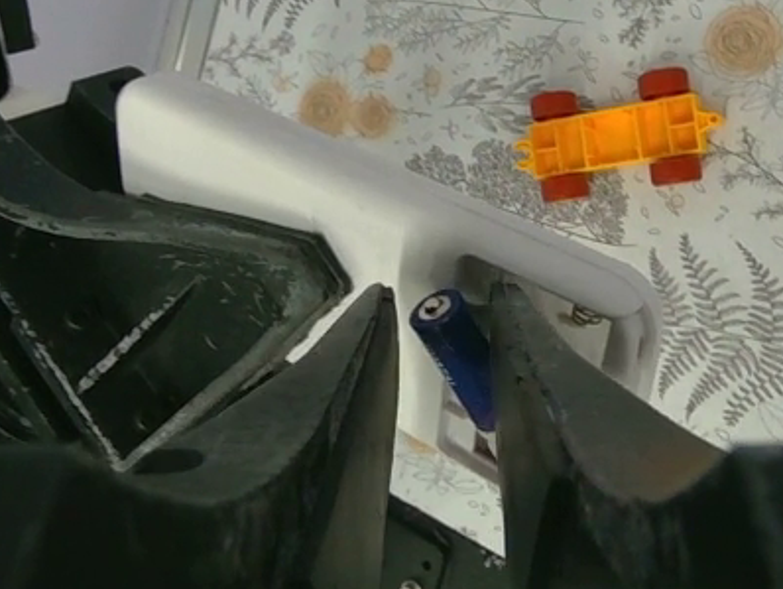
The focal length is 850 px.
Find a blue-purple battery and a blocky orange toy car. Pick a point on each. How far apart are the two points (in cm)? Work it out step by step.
Blue-purple battery: at (441, 318), depth: about 13.8 cm
Blocky orange toy car: at (650, 130), depth: about 46.6 cm
Gap across the image: about 12.6 cm
Depth gap = 46.6 - 13.8 = 32.8 cm
Straight-line distance = sqrt(gap across the image^2 + depth gap^2) = sqrt(12.6^2 + 32.8^2) = 35.1 cm
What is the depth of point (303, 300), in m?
0.167
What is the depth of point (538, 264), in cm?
14.5
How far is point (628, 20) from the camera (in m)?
0.490
